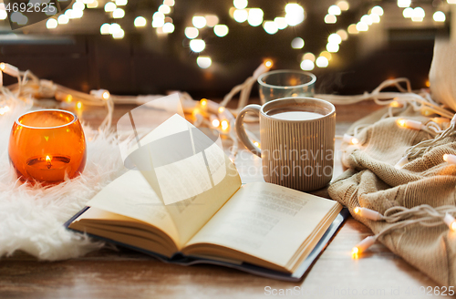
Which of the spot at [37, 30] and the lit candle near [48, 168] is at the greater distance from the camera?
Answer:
spot at [37, 30]
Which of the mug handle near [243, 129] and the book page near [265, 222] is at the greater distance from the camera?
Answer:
mug handle
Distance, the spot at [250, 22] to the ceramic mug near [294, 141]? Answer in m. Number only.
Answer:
0.320
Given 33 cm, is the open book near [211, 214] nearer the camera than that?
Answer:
Nope
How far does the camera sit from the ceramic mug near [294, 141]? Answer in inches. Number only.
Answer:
28.1
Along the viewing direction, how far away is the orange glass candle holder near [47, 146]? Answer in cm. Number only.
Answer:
72.0
